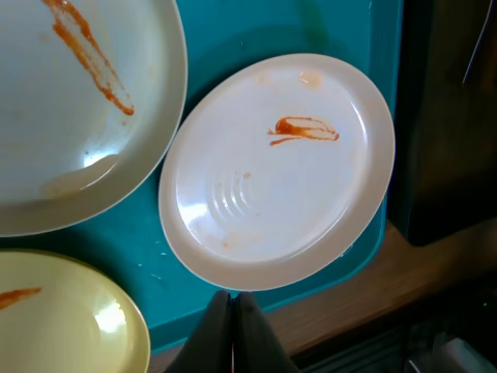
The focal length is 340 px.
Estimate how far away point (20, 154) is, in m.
0.194
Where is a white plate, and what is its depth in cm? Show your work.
Position in the image: (269, 197)
Endpoints: (188, 267), (364, 77)
Span in the image = √((364 - 188)² + (267 - 77)²) = 259 px
True span ≈ 18.3 cm
Distance = focal length · true span / span in the image = 340 · 18.3 / 259 = 24.0 cm
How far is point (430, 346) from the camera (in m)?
0.429
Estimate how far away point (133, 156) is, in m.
0.212
